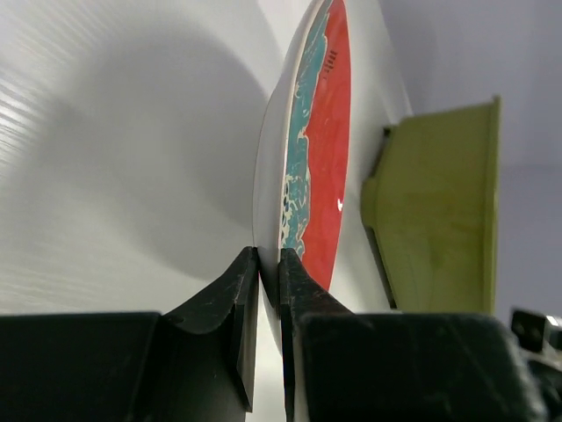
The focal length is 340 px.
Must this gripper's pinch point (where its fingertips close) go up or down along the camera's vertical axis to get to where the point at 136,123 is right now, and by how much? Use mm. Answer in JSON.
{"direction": "up", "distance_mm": 66}

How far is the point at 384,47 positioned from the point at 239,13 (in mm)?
393

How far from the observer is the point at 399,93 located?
2.138 feet

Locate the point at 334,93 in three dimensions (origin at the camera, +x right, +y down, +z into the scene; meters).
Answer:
(0.036, -0.086, 0.242)

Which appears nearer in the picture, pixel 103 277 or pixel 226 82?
pixel 103 277

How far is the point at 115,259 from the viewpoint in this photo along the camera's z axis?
0.576 ft

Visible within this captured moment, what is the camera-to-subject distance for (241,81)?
25.7cm

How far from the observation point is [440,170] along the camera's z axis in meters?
0.446

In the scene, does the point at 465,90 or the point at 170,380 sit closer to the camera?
the point at 170,380

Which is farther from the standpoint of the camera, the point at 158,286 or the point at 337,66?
the point at 337,66

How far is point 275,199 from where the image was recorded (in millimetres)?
130

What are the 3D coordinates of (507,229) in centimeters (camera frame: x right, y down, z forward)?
(55.8, 3.2, 84.5)

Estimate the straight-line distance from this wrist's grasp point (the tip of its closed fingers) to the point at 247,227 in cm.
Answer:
12.1

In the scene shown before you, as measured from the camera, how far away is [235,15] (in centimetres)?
24.9

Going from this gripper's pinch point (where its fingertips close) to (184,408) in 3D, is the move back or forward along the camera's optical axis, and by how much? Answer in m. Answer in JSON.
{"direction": "back", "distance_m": 0.102}

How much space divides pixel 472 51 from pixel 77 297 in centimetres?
69.9

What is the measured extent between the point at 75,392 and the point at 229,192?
0.224m

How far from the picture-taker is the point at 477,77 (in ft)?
2.131

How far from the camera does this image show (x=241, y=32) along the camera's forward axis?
0.841 feet

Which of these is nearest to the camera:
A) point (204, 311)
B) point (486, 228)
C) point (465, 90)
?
point (204, 311)

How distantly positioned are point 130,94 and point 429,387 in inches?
7.67

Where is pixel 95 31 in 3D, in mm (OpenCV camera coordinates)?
(-91, -89, 164)

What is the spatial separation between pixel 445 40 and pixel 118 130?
2.018 ft

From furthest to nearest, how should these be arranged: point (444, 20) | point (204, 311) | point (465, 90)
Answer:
point (465, 90)
point (444, 20)
point (204, 311)

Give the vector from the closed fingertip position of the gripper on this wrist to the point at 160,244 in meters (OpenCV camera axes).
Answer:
(-0.066, 0.001, 0.050)

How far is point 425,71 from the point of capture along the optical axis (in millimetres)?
661

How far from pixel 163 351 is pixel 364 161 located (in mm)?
487
